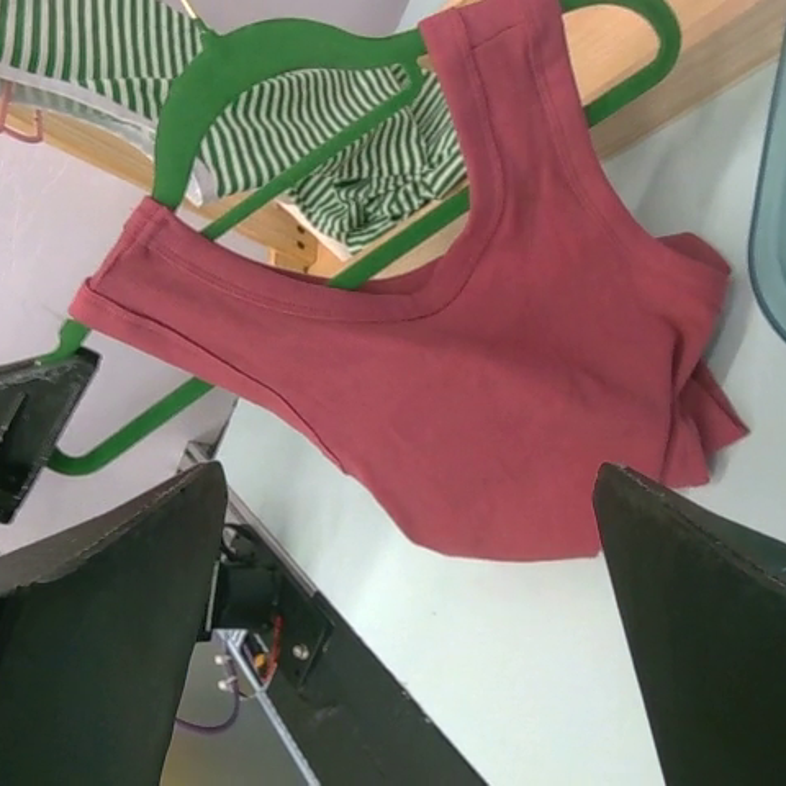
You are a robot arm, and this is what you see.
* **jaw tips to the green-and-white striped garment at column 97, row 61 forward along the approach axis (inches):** 14
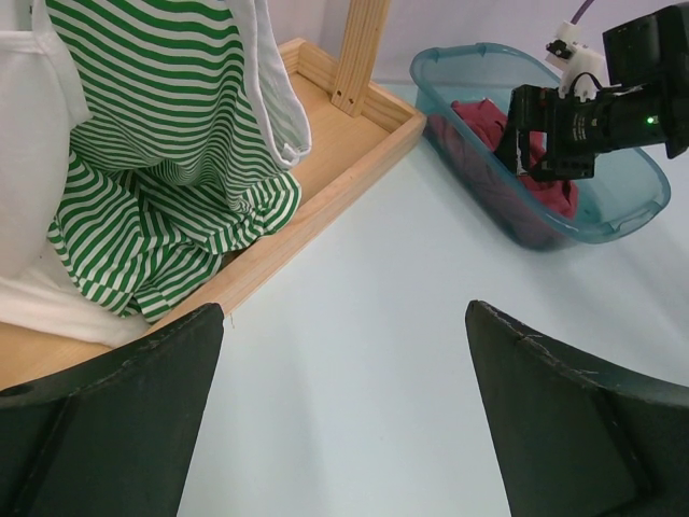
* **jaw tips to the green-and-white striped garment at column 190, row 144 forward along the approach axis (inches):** 5
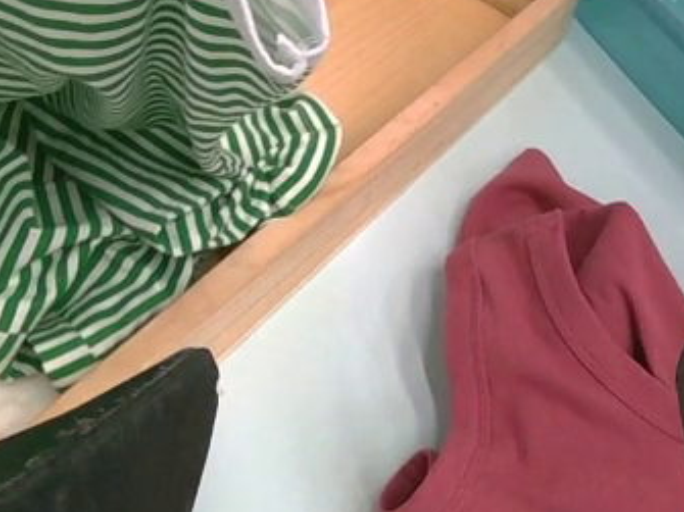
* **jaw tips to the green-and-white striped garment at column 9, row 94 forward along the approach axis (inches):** 7
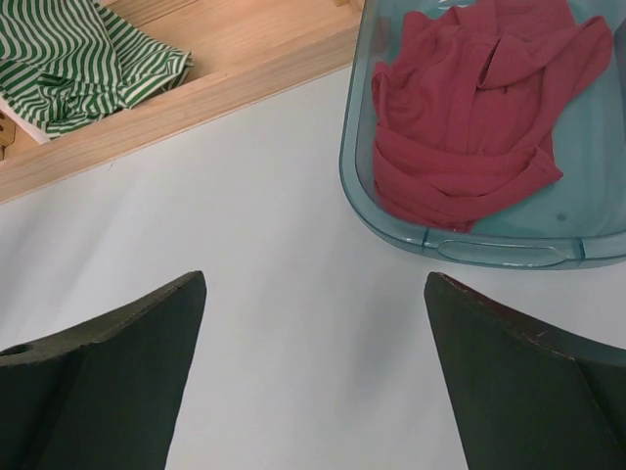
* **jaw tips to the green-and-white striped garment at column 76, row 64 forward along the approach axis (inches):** 13
